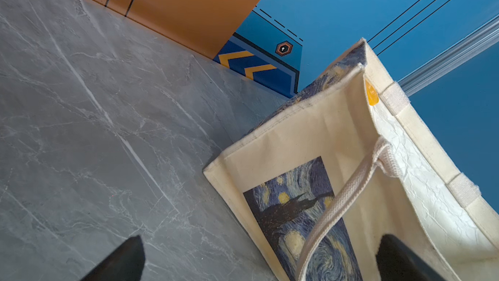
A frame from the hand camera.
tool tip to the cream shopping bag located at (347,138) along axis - 16 cm
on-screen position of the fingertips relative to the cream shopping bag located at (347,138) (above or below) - Below
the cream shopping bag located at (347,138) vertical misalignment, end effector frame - Down 5 cm
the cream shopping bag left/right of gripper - Right
